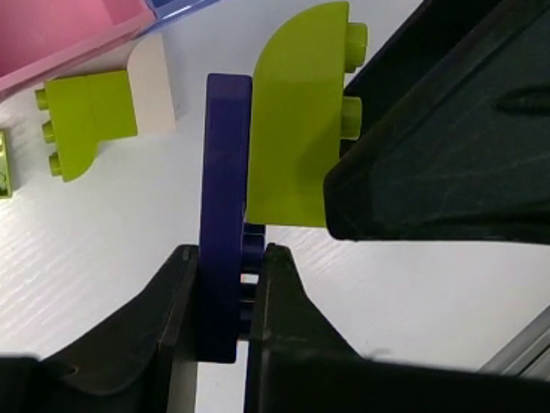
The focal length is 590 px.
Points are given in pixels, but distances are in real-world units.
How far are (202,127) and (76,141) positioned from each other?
2.96 inches

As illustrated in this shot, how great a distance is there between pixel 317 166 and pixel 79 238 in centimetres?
21.0

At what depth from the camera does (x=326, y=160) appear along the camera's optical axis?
0.125 meters

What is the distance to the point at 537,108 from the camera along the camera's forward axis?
0.316 ft

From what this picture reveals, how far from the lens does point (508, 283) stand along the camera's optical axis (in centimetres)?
41.8

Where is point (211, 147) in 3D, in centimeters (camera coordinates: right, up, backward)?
(-1.4, 1.3, -12.4)

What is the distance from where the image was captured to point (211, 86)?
12.3 centimetres

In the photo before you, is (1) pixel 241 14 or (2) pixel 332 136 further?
(1) pixel 241 14

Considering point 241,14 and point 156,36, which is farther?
point 241,14

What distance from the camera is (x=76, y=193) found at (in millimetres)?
299

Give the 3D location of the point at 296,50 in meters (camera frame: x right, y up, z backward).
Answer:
(0.004, 0.033, -0.123)

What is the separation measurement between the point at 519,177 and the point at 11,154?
253 millimetres

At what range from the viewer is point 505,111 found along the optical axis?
3.83 inches

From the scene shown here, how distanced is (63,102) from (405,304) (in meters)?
0.246

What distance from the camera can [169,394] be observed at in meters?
0.070

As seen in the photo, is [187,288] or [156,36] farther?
[156,36]

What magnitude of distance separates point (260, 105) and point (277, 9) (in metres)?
0.221

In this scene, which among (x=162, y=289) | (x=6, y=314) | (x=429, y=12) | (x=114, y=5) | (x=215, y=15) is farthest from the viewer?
(x=215, y=15)

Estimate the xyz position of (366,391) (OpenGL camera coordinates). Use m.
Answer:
(0.005, -0.010, -0.034)

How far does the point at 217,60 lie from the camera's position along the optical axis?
1.044 feet

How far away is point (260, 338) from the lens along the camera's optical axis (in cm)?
8.8

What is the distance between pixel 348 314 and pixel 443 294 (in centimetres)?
7.1

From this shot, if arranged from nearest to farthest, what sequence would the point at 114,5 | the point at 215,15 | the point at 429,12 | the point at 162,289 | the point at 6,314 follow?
the point at 162,289, the point at 429,12, the point at 114,5, the point at 6,314, the point at 215,15
